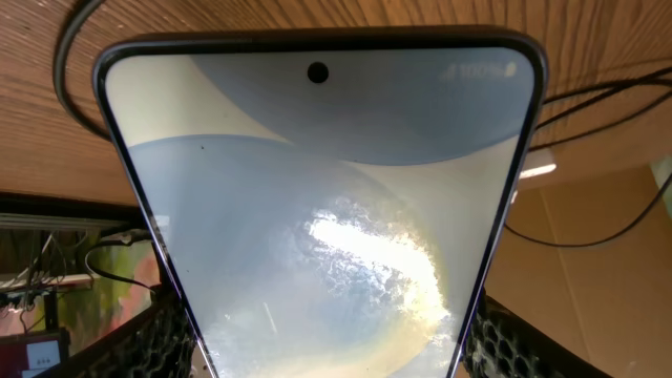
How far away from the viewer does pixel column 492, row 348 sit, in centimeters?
8 centimeters from the camera.
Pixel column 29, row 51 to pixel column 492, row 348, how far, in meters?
It comes to 0.21 meters.
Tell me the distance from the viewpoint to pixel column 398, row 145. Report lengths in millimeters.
About 62 millimeters.
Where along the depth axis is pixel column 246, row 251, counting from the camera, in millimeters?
Approximately 76 millimeters.
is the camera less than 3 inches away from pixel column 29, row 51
no
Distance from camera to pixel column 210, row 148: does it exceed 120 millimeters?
no
